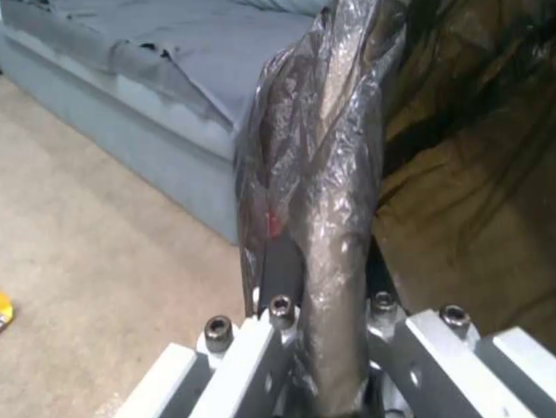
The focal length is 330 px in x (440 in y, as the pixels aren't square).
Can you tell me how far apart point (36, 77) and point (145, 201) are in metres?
0.666

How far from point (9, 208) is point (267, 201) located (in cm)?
90.7

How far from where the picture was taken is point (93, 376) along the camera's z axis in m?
0.505

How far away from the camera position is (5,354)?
20.66 inches

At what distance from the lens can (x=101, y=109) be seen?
90.5cm

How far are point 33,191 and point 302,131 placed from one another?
954 millimetres

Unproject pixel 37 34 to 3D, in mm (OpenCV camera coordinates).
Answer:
(-690, -374, 946)

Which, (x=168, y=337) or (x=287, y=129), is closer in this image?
(x=287, y=129)

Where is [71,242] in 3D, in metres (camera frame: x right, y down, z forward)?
(-0.455, 0.055, 0.719)

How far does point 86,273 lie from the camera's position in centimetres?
65.9

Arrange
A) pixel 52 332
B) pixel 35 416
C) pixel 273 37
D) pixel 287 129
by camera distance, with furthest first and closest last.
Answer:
pixel 273 37 → pixel 52 332 → pixel 35 416 → pixel 287 129

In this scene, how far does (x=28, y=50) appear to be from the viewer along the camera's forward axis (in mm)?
1105

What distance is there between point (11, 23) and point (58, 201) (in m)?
0.572

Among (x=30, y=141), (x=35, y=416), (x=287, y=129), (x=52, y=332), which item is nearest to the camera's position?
(x=287, y=129)

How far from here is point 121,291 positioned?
62.9 cm

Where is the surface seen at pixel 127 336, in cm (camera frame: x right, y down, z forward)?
(-25.9, 16.4, 55.7)

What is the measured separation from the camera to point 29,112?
117.8 centimetres

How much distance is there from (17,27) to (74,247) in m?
0.677

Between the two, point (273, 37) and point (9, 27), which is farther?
point (9, 27)

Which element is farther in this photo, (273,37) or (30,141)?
(30,141)

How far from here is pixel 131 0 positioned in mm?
1073

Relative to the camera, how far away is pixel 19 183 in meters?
0.862

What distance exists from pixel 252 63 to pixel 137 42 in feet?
0.924
